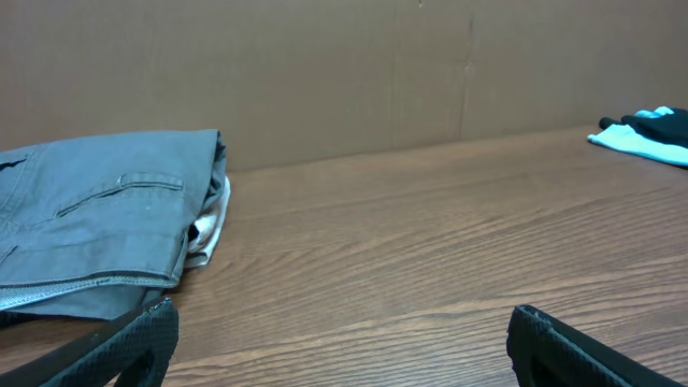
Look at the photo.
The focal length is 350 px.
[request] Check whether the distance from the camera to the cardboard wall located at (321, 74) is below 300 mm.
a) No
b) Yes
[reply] a
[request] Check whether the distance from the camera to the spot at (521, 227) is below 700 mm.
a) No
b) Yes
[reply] b
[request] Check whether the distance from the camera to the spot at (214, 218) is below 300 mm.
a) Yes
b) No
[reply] b
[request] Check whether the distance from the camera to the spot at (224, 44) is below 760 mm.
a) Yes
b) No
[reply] a
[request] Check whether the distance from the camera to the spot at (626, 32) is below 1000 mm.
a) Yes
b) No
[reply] a
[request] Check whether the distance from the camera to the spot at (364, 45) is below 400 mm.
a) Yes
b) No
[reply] b
